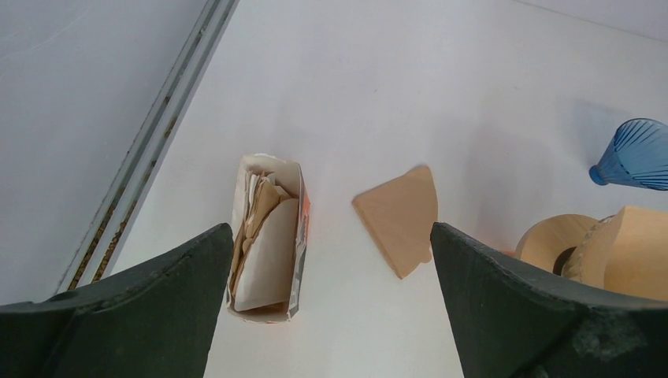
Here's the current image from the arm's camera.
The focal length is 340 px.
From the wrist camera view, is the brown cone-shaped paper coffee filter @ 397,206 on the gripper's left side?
no
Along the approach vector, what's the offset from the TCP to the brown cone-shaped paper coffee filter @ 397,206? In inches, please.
approximately 7.1 inches
